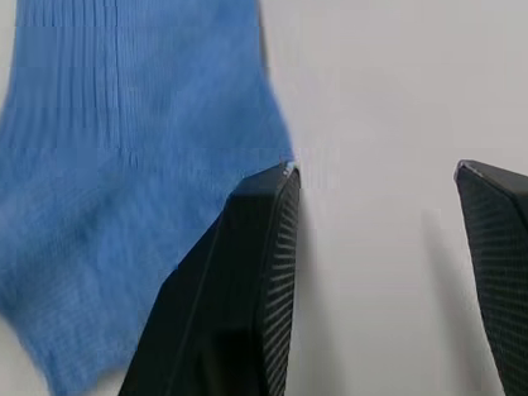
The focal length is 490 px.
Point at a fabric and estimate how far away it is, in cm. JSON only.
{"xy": [139, 114], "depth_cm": 13.2}
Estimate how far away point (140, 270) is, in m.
0.11
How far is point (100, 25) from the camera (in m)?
0.14
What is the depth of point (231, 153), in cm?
13.1
